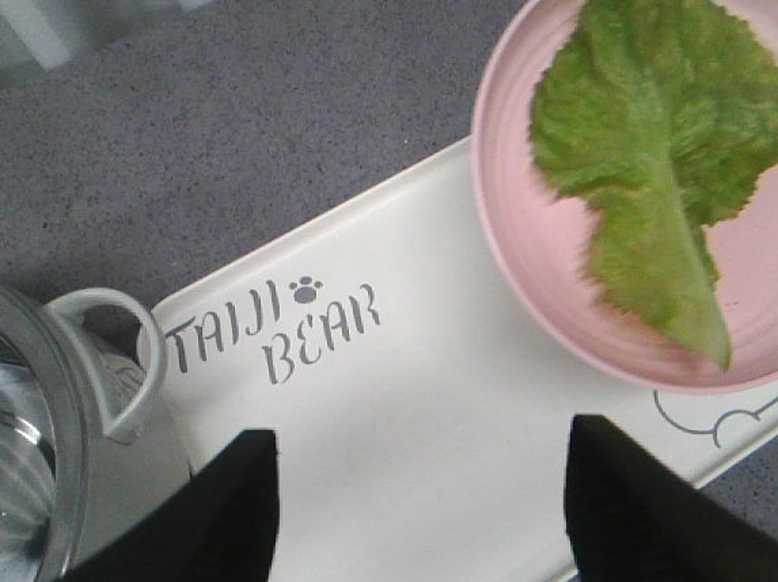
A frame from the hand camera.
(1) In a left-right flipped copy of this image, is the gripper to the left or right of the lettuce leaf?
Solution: right
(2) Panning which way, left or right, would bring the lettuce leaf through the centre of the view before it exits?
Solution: right
